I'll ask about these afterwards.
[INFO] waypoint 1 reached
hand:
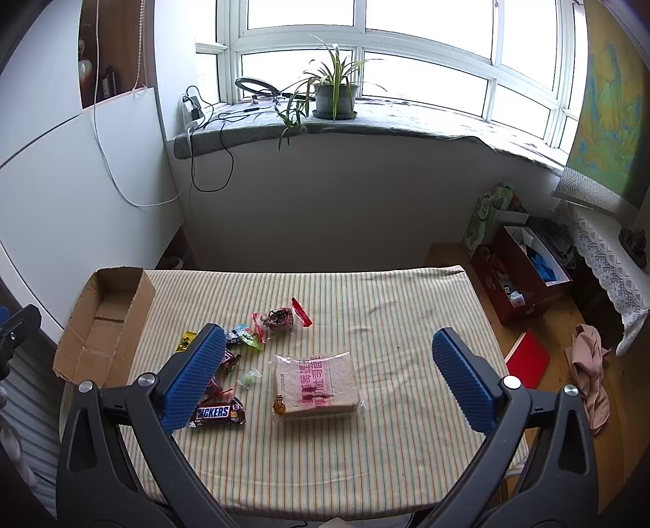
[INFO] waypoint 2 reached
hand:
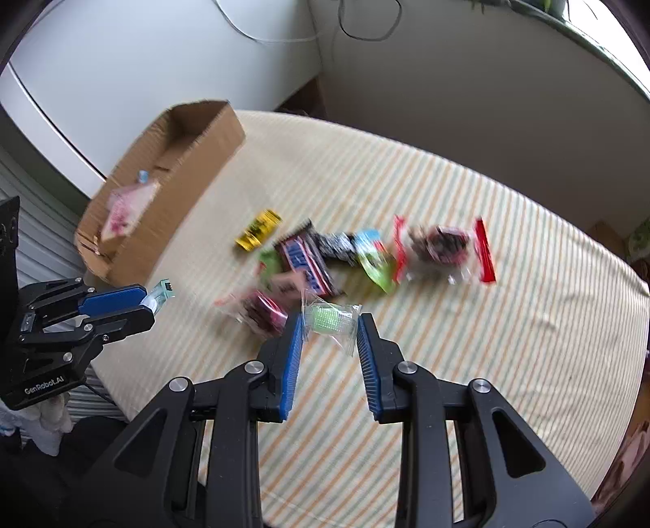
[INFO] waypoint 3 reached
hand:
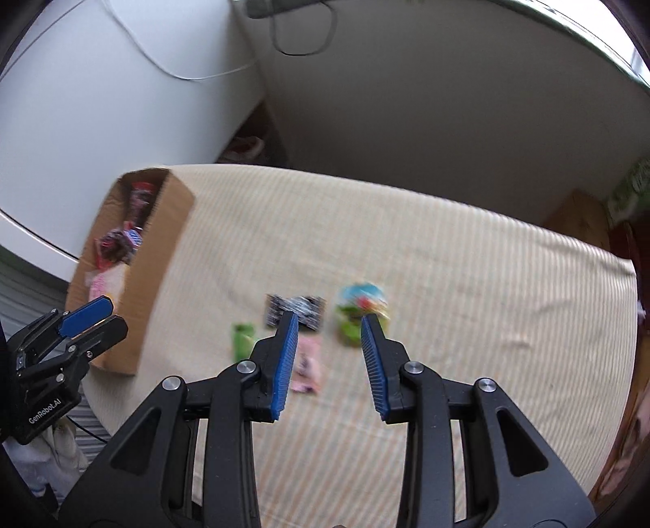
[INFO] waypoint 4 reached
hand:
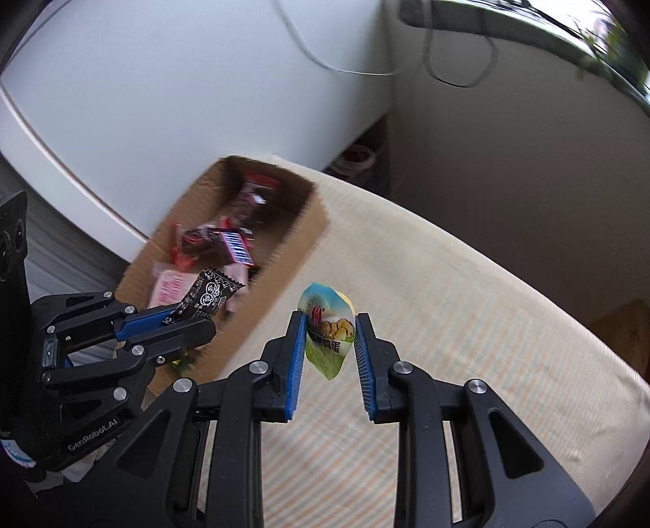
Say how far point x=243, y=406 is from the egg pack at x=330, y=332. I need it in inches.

2.4 inches

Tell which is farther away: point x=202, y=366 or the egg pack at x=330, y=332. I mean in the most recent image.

point x=202, y=366

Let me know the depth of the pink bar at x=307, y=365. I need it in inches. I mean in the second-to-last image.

8.0 inches

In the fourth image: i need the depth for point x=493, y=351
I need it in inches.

7.5 inches

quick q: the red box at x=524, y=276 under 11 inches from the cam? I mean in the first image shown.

no

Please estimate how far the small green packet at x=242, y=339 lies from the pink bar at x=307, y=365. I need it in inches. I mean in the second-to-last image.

2.6 inches

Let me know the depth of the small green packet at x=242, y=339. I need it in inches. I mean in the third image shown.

8.5 inches

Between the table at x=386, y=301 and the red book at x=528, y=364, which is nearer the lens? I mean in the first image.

the table

